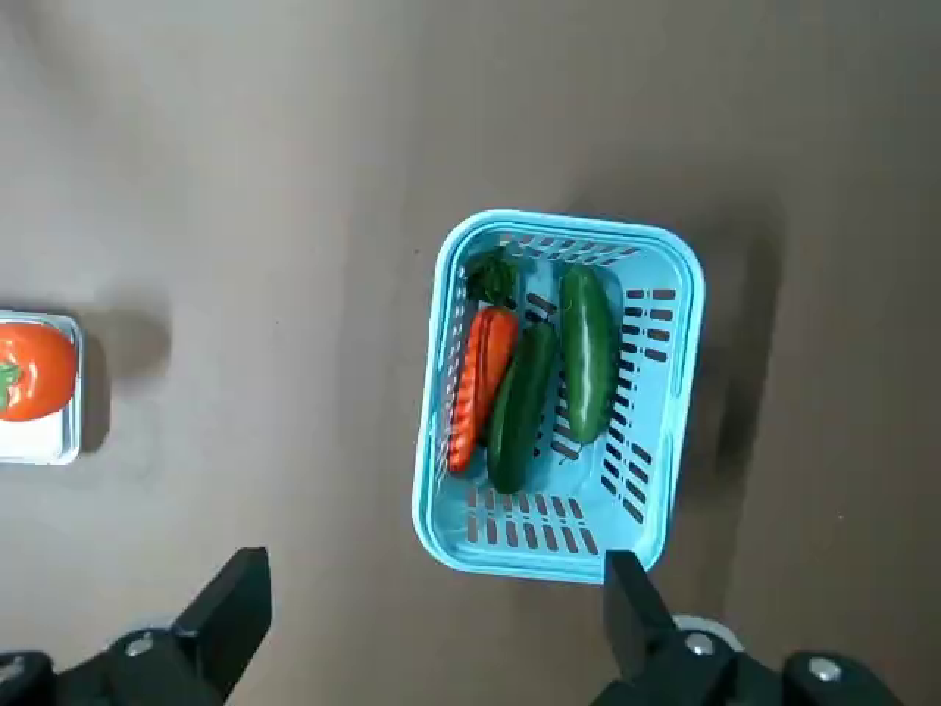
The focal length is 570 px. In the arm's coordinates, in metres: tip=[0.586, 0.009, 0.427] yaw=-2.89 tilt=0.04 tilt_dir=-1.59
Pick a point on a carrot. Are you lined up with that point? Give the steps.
Carrot: pixel (491, 339)
Spot straight below the gripper: (460, 380)
Offset right in the picture: about 0.030 m
Offset up in the picture: about 0.040 m
Picture right, in the arm's axes = (cos(yaw), sin(yaw)) = (cos(-2.89), sin(-2.89)) = (-0.969, -0.249)
Picture up, in the arm's axes = (-sin(yaw), cos(yaw)) = (0.249, -0.969)
Move = offset right * picture right + offset up * picture up = 0.030 * (-0.969, -0.249) + 0.040 * (0.249, -0.969) = (-0.019, -0.046) m
Target = tip + move = (0.586, 0.009) + (-0.019, -0.046) = (0.567, -0.037) m
Length of the move = sqrt((-0.019)^2 + (-0.046)^2) = 0.050 m
Lined up (within 0.02 m)? 0.050 >= 0.02, so no
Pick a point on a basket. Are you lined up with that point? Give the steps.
Basket: pixel (596, 499)
Spot straight below the gripper: (460, 380)
Offset right in the picture: about 0.131 m
Offset up in the picture: about -0.117 m
Picture right, in the arm's axes = (cos(yaw), sin(yaw)) = (cos(-2.89), sin(-2.89)) = (-0.969, -0.249)
Picture up, in the arm's axes = (-sin(yaw), cos(yaw)) = (0.249, -0.969)
Move = offset right * picture right + offset up * picture up = 0.131 * (-0.969, -0.249) + (-0.117) * (0.249, -0.969) = (-0.156, 0.081) m
Target = tip + move = (0.586, 0.009) + (-0.156, 0.081) = (0.430, 0.090) m
Length of the move = sqrt((-0.156)^2 + 0.081^2) = 0.176 m
Lined up (within 0.02 m)? 0.176 >= 0.02, so no
